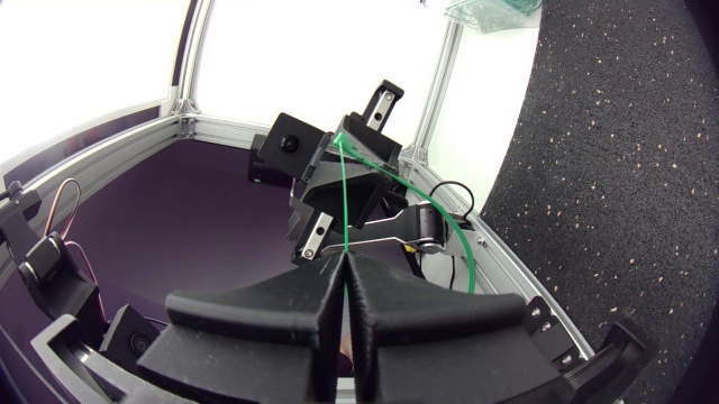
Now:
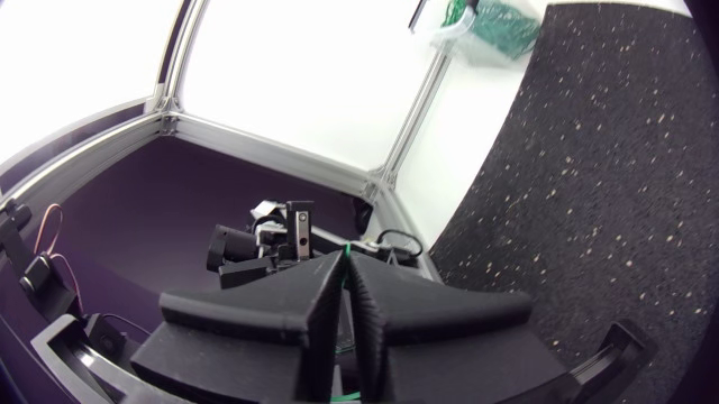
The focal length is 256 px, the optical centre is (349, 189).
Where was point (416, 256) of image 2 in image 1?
[466, 216]
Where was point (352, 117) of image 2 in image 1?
hidden
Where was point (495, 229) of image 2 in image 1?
[547, 171]
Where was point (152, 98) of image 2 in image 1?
[167, 100]
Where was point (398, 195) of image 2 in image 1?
[432, 170]
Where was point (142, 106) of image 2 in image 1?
[157, 108]
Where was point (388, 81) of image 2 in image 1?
[405, 59]
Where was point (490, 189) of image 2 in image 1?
[532, 136]
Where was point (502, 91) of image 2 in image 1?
[521, 48]
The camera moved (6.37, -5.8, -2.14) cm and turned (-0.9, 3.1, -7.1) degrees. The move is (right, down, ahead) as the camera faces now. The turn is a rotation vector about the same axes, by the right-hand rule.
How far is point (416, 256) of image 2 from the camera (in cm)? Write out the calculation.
Same point in image 1: (466, 216)
Lens distortion: too large to triangulate
Depth by eye ≈ 48.4 cm
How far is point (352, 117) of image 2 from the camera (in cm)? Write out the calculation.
Same point in image 1: hidden, so can't triangulate
Depth by eye ≈ 75.2 cm
